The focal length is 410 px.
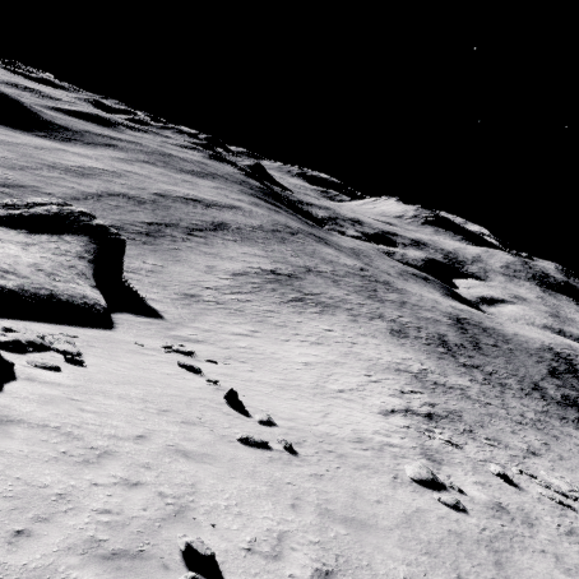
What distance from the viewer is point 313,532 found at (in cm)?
922

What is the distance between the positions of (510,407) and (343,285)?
29.9 metres

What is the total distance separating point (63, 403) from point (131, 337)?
13.2 metres

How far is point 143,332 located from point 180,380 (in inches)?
366

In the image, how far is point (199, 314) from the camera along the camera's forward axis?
1367 inches

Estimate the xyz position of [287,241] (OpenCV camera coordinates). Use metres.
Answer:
(-0.42, -9.21, 78.69)

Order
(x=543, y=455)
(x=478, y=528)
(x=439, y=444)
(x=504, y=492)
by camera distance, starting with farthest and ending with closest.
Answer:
(x=543, y=455) → (x=439, y=444) → (x=504, y=492) → (x=478, y=528)

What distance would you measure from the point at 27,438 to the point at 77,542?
2.95 meters

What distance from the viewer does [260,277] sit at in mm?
53609

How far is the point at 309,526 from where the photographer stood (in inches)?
370

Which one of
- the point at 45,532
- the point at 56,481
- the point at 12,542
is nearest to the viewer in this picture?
the point at 12,542

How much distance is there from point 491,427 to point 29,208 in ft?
140

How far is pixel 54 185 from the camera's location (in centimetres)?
6324

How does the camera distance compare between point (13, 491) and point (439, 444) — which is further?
point (439, 444)

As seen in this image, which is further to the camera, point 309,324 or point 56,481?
point 309,324

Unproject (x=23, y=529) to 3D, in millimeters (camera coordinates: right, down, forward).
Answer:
(-3914, 3537, 6013)

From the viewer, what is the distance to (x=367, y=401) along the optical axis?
964 inches

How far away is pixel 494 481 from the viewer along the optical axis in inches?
719

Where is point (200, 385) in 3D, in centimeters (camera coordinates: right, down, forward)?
(-378, 410, 1741)

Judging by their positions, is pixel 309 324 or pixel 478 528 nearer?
pixel 478 528

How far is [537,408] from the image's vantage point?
4281 cm

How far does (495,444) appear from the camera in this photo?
25.2m

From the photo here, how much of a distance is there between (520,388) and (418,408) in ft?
90.7
